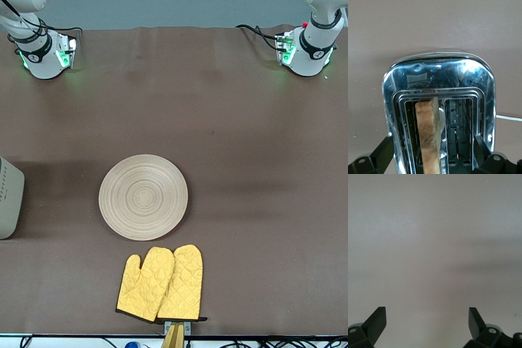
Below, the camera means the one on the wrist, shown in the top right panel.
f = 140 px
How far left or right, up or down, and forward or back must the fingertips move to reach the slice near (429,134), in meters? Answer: From the current fingertip position, the slice near (429,134) is reached by moving 0.006 m left, 0.002 m up and 0.008 m forward.
